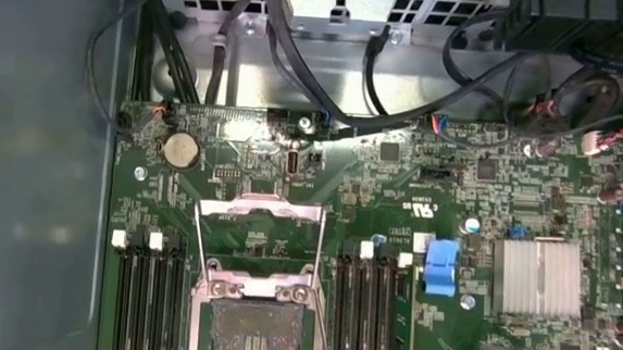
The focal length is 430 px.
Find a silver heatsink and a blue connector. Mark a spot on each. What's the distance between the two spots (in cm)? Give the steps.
Silver heatsink: pixel (540, 275), depth ≈ 23.9 cm
Blue connector: pixel (438, 266), depth ≈ 24.6 cm
Offset in the image plane ≈ 5.5 cm
Depth offset = 24.6 - 23.9 = 0.7 cm
Straight-line distance = sqrt(offset in the image plane^2 + depth offset^2) = sqrt(5.5^2 + 0.7^2) = 5.5 cm
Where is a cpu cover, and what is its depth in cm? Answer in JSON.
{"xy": [260, 205], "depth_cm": 25.0}
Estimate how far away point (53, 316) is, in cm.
19.9
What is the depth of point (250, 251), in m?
0.250
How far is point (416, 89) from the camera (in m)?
0.273
